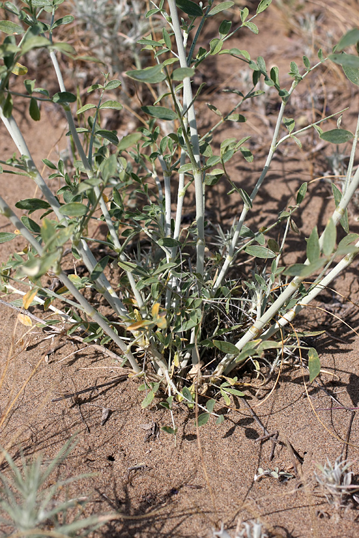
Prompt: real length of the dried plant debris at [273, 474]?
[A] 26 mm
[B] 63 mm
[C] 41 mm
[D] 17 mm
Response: C

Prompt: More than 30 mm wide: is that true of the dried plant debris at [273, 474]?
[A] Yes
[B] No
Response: B

